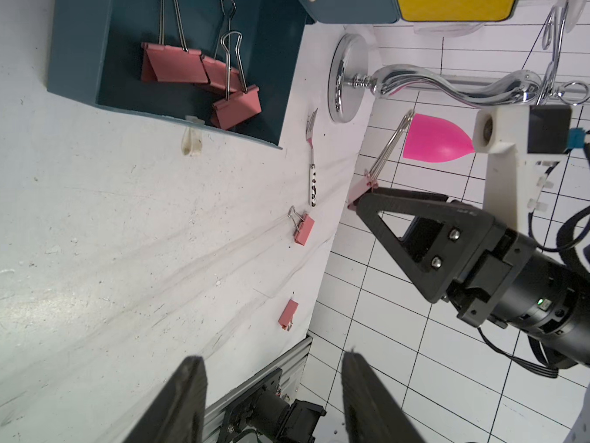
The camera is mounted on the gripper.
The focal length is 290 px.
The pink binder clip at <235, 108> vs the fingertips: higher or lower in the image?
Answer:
In the image, the pink binder clip at <235, 108> appears higher than the fingertips.
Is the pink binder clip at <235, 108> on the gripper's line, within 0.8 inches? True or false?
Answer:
false
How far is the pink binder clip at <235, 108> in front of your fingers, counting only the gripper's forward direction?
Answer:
Along the gripper's pointing direction, the pink binder clip at <235, 108> lies ahead of the fingertips by 23.1 centimetres.
